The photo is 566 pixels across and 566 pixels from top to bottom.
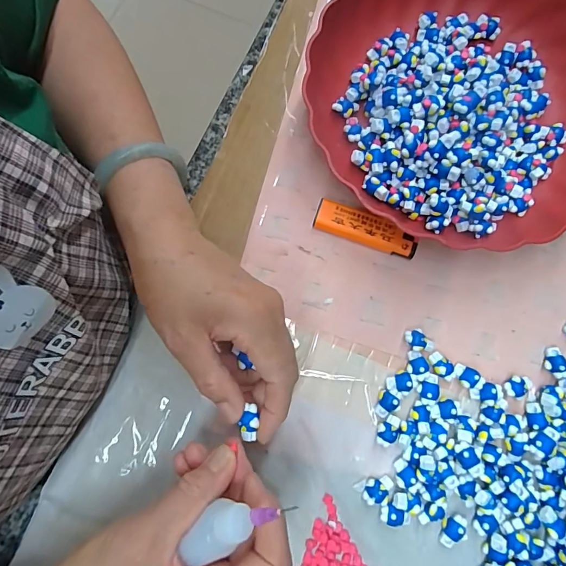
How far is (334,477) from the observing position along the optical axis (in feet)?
0.941

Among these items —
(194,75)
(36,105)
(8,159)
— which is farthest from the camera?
(194,75)

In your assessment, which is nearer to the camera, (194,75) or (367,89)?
(367,89)

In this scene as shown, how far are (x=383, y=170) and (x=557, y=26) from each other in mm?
195

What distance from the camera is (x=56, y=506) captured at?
0.946 feet

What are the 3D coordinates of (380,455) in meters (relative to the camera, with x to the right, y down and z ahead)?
(0.070, 0.121, 0.286)

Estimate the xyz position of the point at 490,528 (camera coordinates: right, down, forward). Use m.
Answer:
(0.141, 0.166, 0.272)

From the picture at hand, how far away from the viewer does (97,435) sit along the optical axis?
0.293m

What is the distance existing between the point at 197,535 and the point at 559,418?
0.250 m

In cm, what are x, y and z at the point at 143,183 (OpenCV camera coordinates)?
(-8.9, -6.4, 26.2)

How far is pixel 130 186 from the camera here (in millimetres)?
257

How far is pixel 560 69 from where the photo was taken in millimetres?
325

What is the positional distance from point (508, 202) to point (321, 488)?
25.2cm

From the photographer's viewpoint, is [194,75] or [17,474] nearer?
[17,474]

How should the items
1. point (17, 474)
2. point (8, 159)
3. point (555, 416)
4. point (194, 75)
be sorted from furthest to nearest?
point (194, 75)
point (555, 416)
point (17, 474)
point (8, 159)

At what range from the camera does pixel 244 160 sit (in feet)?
1.066

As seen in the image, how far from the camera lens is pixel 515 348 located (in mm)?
299

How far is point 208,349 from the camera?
233mm

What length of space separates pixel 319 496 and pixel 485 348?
16.3cm

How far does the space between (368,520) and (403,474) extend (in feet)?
0.130

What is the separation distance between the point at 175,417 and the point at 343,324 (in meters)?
0.138

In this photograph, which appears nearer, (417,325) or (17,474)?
(17,474)

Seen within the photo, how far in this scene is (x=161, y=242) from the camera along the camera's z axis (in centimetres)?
24.3
